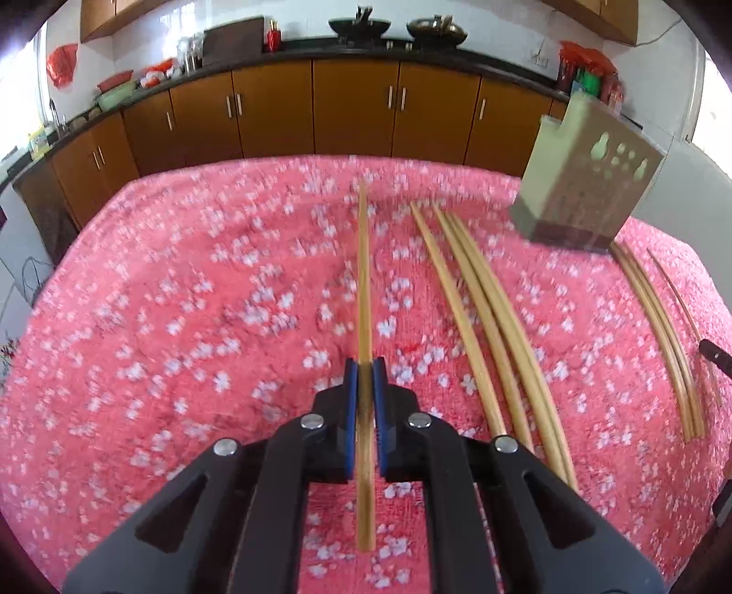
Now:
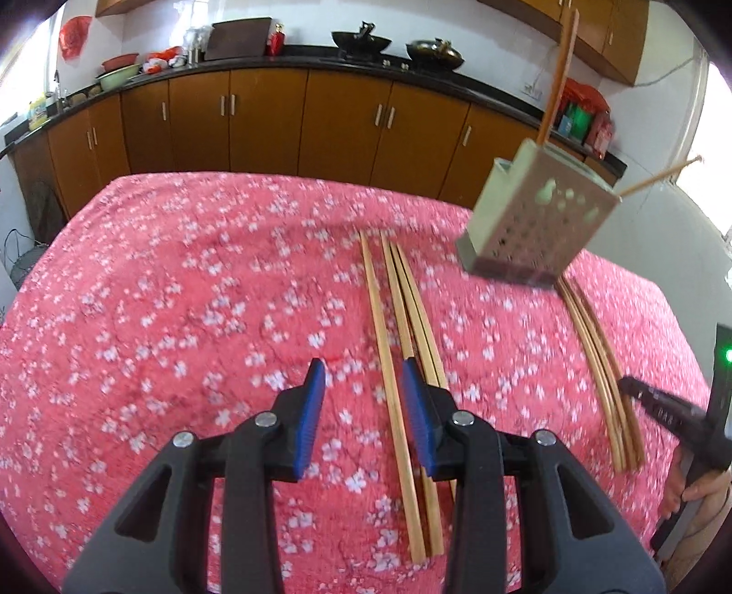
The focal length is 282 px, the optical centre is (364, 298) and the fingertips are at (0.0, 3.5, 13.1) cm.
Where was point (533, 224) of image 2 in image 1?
[589, 182]
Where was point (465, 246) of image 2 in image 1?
[521, 212]
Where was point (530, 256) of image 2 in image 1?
[588, 218]
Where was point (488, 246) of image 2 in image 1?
[548, 209]
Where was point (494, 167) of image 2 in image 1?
[542, 126]
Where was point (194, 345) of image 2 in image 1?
[236, 350]
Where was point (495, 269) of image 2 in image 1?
[554, 235]
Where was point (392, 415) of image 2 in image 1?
[487, 407]
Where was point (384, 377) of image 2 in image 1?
[471, 362]
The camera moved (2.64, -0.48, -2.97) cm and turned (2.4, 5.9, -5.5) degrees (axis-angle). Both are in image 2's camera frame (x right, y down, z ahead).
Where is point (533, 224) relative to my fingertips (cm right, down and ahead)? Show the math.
Match in image 1: (589, 182)
Lens distortion: too large to triangulate
Depth by eye ≈ 21.8 cm
Right of the camera ≈ 15.5 cm
Down from the camera ≈ -6.8 cm
Offset = (right, down, depth) - fingertips = (15.5, -6.8, 21.8) - (0.0, 3.5, 13.1) = (15.5, -10.3, 8.7) cm
Between the fingers? no
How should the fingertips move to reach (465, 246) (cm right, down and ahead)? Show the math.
Match in image 1: (521, 212)
Lens distortion: too large to triangulate
Depth by eye ≈ 27.6 cm
Right of the camera ≈ 10.5 cm
Down from the camera ≈ -5.4 cm
Offset = (right, down, depth) - fingertips = (10.5, -5.4, 27.6) - (0.0, 3.5, 13.1) = (10.5, -8.9, 14.5) cm
Between the fingers? no
